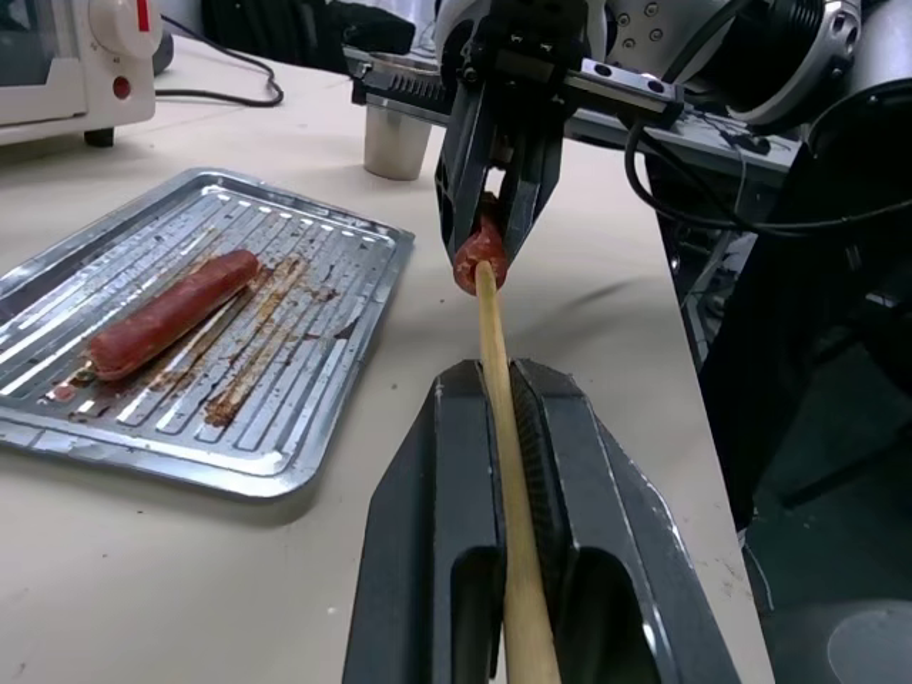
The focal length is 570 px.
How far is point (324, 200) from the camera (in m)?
0.378
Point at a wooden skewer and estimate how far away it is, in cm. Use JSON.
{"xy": [527, 627], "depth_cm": 6.2}
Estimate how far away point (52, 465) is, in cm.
16.1
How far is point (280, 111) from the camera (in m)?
0.553
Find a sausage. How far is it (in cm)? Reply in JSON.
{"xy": [137, 338], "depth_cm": 19.4}
